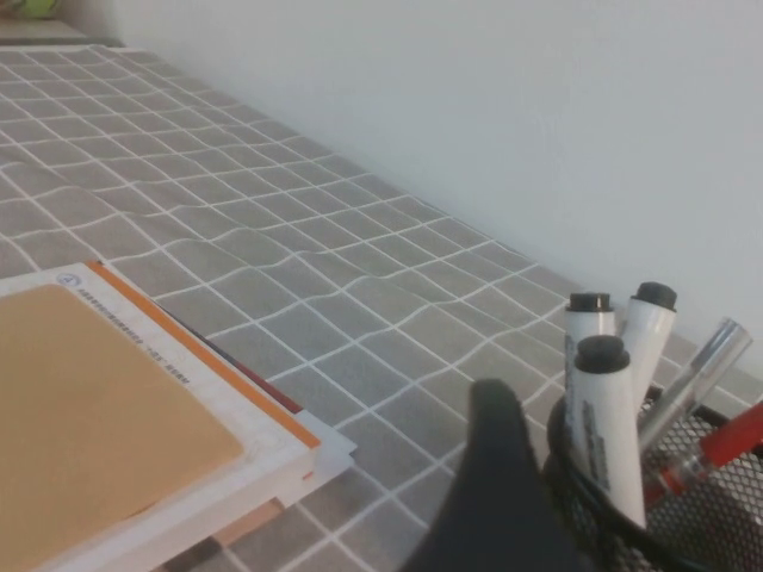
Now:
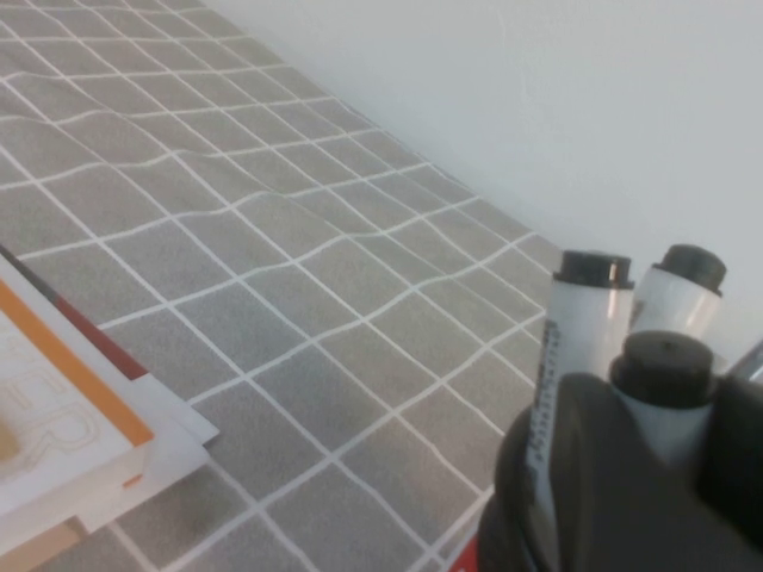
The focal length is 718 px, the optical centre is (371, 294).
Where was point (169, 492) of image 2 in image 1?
[330, 485]
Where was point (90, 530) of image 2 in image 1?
[285, 506]
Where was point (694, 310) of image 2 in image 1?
[659, 321]
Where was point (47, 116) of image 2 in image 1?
[203, 236]
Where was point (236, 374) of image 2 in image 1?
[363, 408]
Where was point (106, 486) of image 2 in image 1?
[293, 477]
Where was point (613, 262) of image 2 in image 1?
[598, 297]
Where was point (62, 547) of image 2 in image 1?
[270, 517]
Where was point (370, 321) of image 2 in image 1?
[456, 366]
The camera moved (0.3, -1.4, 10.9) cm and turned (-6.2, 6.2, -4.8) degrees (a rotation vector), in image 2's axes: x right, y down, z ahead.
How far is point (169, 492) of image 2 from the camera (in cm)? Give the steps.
Match in image 1: (330, 485)
Lens distortion: small
Corrected for the turn = (330, 485) rotated by (6.2, -6.2, 4.8) degrees = (241, 399)
Parallax in y = 399 - 492 = -93 px
Pixels from centre = 399 - 294 = 105 px
Depth = (focal length * move down - pixels from centre * move ahead) / parallax = (718 * (-1.4) - 105 * 10.9) / (-93) = (-1005.2 - 1144.5) / (-93) = -2149.7 / (-93) = 23.1 cm
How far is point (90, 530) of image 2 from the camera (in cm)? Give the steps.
Match in image 1: (285, 506)
Lens distortion: small
Corrected for the turn = (285, 506) rotated by (6.2, -6.2, 4.8) degrees = (194, 416)
Parallax in y = 416 - 530 = -114 px
Pixels from centre = 416 - 294 = 122 px
Depth = (focal length * move down - pixels from centre * move ahead) / parallax = (718 * (-1.4) - 122 * 10.9) / (-114) = (-1005.2 - 1329.8) / (-114) = -2335 / (-114) = 20.5 cm
